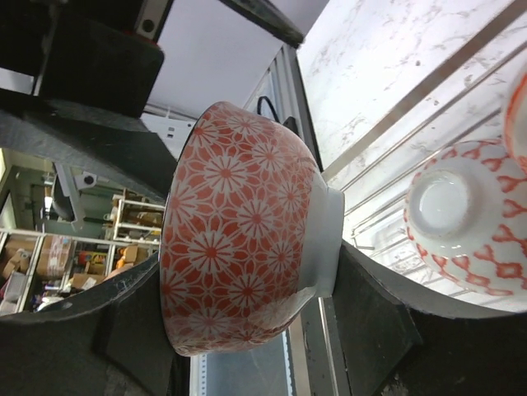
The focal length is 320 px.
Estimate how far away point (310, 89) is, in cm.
57.3
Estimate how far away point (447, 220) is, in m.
0.210
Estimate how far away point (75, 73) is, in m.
0.146
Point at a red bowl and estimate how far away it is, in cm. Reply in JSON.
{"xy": [239, 247], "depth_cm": 10.3}
